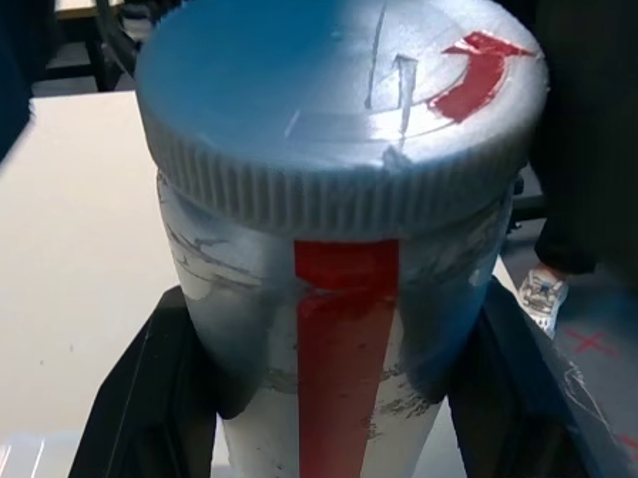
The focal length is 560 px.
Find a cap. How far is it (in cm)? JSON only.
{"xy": [328, 103], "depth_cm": 6.5}
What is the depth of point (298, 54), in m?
0.072
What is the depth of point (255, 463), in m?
0.109
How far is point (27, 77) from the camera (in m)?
0.086
